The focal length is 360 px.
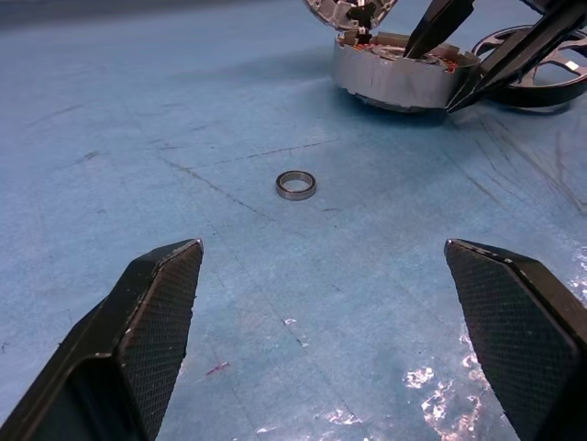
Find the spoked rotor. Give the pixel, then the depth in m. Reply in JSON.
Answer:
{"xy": [541, 83], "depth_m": 0.254}

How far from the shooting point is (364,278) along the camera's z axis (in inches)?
5.61

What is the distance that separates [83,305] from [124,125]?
5.47 inches

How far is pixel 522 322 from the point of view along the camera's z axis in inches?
2.76

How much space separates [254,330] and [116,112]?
0.20 m

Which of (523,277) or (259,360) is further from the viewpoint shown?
(259,360)

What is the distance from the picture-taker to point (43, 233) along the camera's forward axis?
0.16 m

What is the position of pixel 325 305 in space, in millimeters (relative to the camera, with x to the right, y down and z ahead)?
(12, 30, 133)

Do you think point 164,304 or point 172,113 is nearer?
point 164,304

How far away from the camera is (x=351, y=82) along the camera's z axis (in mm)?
231

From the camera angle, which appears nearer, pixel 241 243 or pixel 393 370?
pixel 393 370

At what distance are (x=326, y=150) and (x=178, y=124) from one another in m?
0.10

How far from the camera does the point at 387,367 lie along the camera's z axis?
0.12 metres

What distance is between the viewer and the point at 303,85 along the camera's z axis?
0.897ft

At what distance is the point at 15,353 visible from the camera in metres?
0.12

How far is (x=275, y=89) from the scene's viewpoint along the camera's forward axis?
26.9 centimetres

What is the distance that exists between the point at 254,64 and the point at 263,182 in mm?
167

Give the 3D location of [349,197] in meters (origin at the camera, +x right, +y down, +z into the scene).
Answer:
(0.028, -0.013, 0.178)

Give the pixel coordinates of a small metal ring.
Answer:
(295, 184)
